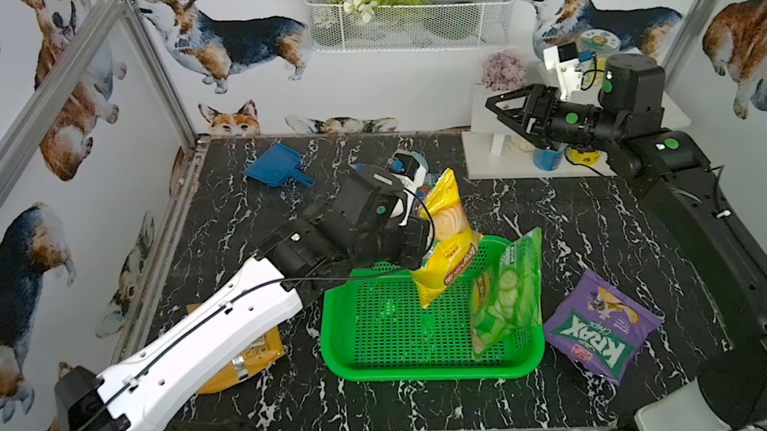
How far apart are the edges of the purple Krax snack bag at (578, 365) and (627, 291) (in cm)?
19.1
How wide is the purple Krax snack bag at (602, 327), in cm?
15.4
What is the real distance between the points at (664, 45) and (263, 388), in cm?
112.7
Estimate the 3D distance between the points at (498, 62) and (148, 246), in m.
0.882
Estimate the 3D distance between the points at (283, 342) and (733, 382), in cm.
70.0
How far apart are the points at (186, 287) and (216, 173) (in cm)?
31.2
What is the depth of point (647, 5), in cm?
102.1
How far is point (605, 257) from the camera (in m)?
1.002
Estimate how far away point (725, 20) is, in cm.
96.8
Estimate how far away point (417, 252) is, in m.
0.615
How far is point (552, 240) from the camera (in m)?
1.037
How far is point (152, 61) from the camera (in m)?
1.056
